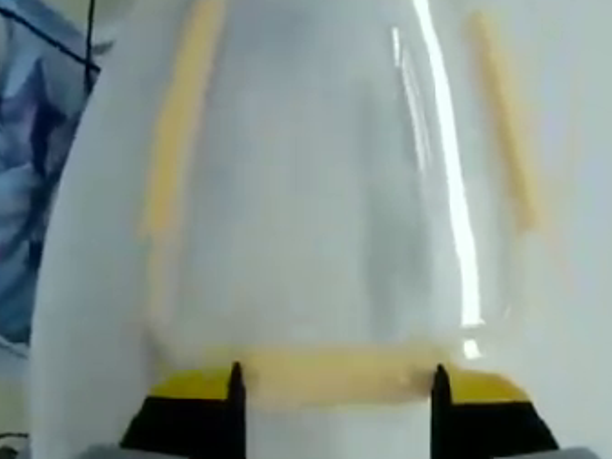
Query: In this photo, does the box near (319,179) lie less than 30 centimeters from the point the shot was taken from? Write 1 for yes and 0 for no.
Result: 1
Query: Need depth of the spot at pixel (332,22) from the camera. (Unit: cm) Just the number.
Result: 28.7
Query: Give the 3D distance separating the spot at pixel (591,153) and the box near (319,179). (Unit: cm) Just the number.
Result: 22.2
Query: What is the direct line distance between the spot at pixel (148,412) and the spot at pixel (332,22), in cm? Just the number.
Result: 30.6
Query: What's the spatial distance between the spot at pixel (246,215) and the spot at pixel (410,456), in cm? Just the number.
Result: 16.5
Query: Camera-to-spot at pixel (552,155) range, in cm? Just the number.
Result: 24.2
